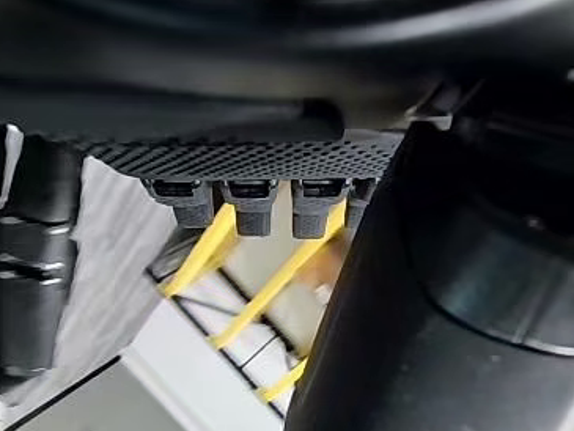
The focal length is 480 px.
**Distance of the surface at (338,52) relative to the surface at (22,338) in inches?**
7.9

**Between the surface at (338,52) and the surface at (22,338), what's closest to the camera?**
surface at (338,52)

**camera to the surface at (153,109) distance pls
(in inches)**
2.3

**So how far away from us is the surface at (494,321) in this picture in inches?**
2.2

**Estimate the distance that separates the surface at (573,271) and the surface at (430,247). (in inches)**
0.6

